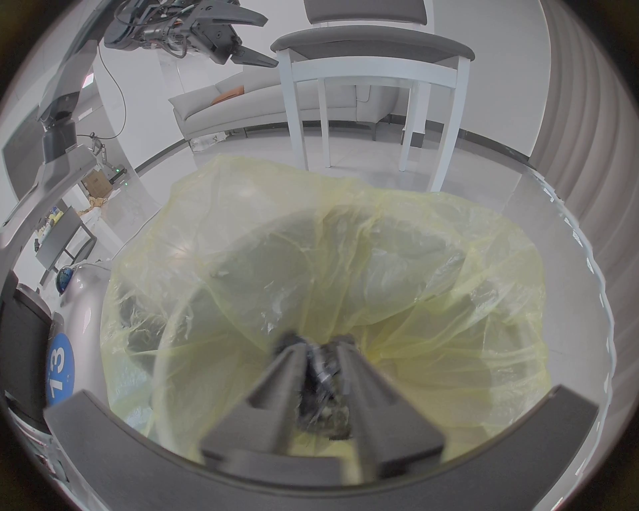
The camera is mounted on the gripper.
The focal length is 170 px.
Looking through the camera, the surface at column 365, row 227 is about 129 millimeters away.
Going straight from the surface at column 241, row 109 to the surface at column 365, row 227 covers 1705 millimeters.
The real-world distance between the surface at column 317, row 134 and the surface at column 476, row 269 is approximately 1453 millimeters.
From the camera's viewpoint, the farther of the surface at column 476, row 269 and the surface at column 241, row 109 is the surface at column 241, row 109.
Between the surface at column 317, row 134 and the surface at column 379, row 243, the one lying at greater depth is the surface at column 317, row 134.
